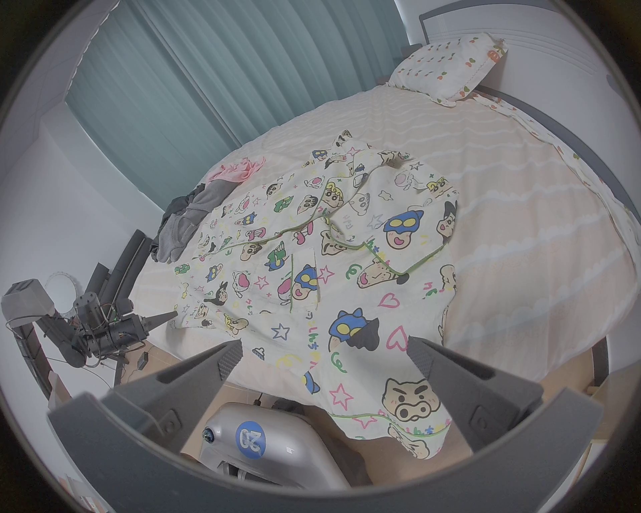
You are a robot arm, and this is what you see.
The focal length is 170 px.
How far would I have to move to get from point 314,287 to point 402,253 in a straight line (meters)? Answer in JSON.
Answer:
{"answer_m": 0.11}
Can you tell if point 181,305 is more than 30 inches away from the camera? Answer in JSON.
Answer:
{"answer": false}
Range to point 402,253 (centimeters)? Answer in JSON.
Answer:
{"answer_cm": 17}
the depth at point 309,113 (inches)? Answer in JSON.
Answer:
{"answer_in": 37}
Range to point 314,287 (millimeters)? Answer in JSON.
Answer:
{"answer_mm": 217}
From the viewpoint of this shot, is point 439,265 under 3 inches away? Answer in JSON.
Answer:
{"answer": false}
